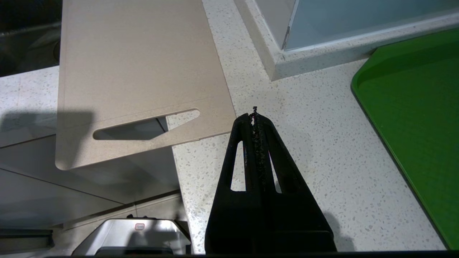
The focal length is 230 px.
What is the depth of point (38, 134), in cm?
36.9
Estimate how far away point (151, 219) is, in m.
0.819
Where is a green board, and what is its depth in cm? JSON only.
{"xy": [405, 81], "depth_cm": 35.4}
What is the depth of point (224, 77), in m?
0.344
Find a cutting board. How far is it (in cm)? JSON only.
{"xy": [141, 74], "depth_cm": 33.5}
